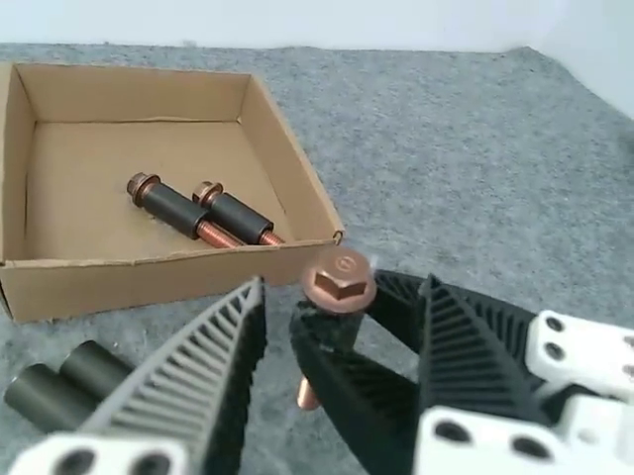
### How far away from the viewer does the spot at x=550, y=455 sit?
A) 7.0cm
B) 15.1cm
A) 7.0cm

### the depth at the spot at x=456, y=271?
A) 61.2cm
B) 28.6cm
B) 28.6cm

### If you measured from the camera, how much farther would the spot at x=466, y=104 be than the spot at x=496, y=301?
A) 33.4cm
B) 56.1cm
A) 33.4cm

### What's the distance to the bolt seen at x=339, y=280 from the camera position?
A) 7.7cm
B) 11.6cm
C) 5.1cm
B) 11.6cm

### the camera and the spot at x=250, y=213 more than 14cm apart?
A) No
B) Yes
B) Yes

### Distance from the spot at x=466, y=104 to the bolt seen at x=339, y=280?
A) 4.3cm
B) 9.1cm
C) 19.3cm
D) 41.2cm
D) 41.2cm

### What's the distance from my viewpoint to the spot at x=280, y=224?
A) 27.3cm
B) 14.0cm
A) 27.3cm

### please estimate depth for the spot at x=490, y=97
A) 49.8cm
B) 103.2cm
A) 49.8cm

